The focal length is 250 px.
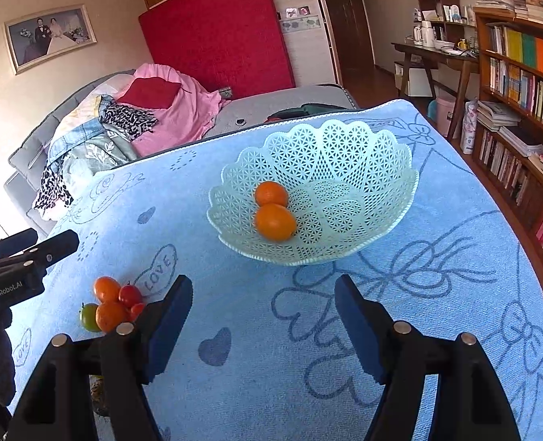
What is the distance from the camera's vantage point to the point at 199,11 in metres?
2.13

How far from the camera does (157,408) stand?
0.15 metres

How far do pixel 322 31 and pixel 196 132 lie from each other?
240.2cm

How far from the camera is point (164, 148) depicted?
1.25m

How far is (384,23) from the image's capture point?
2.73m

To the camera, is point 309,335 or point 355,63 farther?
point 355,63

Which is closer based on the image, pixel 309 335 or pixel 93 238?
pixel 309 335

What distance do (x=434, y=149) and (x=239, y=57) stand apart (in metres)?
2.96

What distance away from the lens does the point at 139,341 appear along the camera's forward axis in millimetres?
69

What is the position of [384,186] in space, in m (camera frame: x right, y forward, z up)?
(0.123, 0.247, 0.036)

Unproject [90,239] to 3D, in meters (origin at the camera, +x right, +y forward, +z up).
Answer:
(-0.321, 0.352, -0.036)

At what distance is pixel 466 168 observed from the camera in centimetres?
26.2

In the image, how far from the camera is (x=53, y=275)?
0.995ft

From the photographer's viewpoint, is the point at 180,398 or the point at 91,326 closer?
the point at 180,398

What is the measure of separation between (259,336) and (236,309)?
3.6 cm

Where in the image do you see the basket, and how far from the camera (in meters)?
[364, 162], 0.279 meters

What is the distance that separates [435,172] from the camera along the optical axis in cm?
27.1

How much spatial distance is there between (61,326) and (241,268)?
28.0 centimetres
